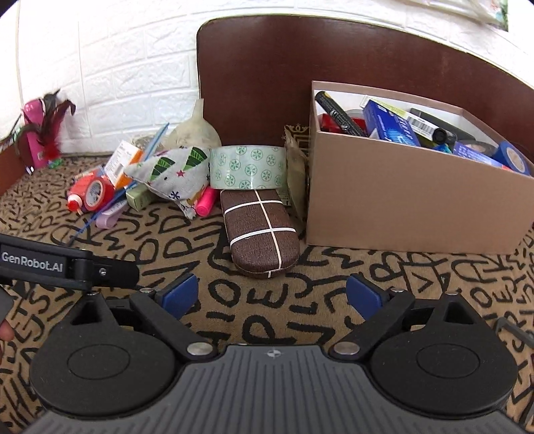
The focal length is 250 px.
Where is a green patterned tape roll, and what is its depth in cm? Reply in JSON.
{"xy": [249, 167], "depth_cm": 25.6}
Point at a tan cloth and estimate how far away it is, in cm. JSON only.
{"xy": [300, 300], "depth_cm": 19.9}
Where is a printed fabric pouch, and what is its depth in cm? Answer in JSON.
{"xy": [174, 174], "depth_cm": 26.8}
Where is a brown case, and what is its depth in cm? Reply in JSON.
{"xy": [260, 234], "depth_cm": 21.7}
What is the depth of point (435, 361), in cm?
4.4
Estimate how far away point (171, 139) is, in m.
0.318
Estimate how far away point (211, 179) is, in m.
0.280
